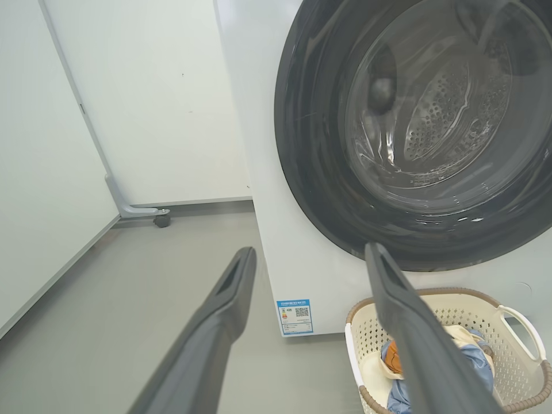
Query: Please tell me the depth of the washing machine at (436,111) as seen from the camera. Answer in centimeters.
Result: 43.4 cm
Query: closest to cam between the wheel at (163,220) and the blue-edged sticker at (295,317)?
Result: the blue-edged sticker
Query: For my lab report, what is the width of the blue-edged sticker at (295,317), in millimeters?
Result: 64 mm
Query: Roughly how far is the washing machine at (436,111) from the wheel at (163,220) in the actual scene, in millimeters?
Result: 1057 mm
